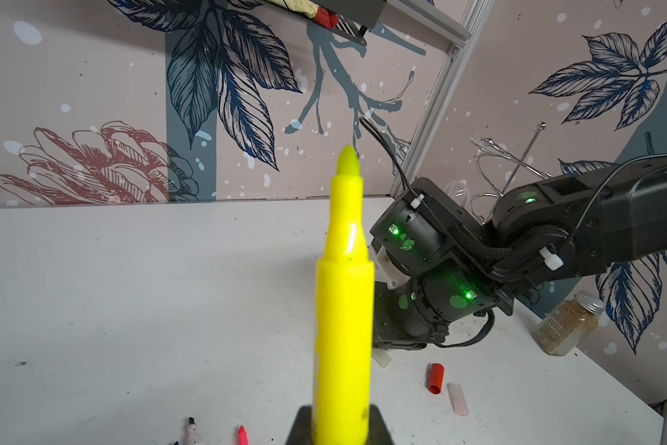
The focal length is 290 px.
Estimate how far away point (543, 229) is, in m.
0.212
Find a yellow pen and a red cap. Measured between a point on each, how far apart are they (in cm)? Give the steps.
Yellow pen: pixel (345, 280), depth ≈ 6.5 cm
Red cap: pixel (435, 375), depth ≈ 39.2 cm
Gap in the image plane ≈ 19.9 cm
Depth gap = 39.2 - 6.5 = 32.7 cm
Distance = sqrt(gap in the image plane^2 + depth gap^2) = sqrt(19.9^2 + 32.7^2) = 38.3 cm
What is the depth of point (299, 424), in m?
0.074
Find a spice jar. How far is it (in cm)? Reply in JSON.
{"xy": [570, 321], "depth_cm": 50.4}
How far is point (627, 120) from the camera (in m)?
0.528
